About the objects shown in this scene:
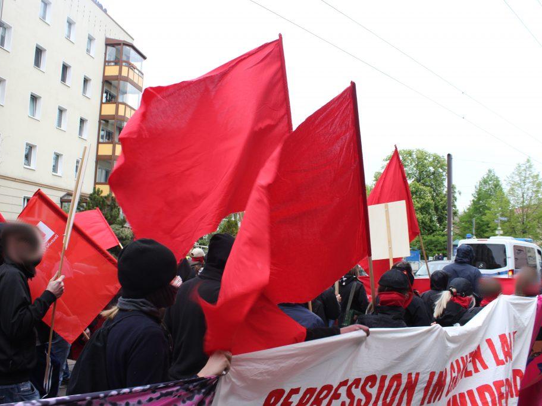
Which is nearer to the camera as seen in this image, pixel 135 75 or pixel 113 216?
pixel 113 216

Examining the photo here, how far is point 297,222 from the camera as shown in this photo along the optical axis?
3.06 metres

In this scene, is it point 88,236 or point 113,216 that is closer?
point 88,236

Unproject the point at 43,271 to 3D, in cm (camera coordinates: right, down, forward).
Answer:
(-192, 58, 441)

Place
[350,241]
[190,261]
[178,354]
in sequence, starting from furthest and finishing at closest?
[190,261] → [350,241] → [178,354]

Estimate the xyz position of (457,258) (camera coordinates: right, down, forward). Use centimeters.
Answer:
(258, 77, 726)

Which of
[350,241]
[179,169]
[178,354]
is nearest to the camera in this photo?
[178,354]

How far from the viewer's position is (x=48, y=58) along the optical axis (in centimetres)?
2726

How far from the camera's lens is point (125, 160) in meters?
4.20

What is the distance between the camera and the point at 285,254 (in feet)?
9.81

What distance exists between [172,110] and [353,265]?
2.09 meters

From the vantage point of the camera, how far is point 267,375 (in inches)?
106

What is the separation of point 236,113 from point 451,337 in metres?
2.49

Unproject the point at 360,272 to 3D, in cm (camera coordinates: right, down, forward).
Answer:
(200, 155, 1167)

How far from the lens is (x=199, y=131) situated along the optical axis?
14.7 ft

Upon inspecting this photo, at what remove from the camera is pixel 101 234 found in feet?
24.5

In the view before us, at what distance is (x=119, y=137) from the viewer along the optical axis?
443 centimetres

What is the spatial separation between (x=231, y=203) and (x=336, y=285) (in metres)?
2.94

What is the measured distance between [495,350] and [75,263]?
12.1 feet

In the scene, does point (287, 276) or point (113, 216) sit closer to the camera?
point (287, 276)

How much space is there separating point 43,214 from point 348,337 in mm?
2977

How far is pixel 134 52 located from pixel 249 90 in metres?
33.3

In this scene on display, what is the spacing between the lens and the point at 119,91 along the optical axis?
3417 cm
